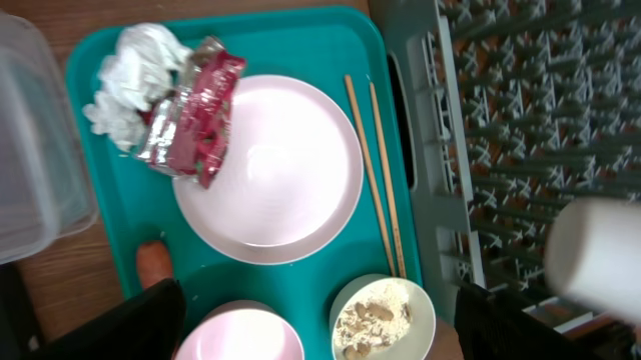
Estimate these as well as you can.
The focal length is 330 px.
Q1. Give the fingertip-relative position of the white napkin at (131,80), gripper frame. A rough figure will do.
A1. Left by 15 centimetres, up by 3 centimetres, forward by 19 centimetres.

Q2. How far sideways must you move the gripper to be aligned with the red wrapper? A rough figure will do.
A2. Left by 10 centimetres.

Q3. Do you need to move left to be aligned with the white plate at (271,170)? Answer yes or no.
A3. Yes.

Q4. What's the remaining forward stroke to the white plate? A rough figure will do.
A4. 24 centimetres.

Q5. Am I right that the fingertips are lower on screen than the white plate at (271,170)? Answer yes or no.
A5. Yes.

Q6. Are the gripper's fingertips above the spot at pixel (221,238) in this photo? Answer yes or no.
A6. No.

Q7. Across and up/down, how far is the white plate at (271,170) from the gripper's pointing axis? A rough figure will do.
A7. Left by 5 centimetres, down by 7 centimetres.

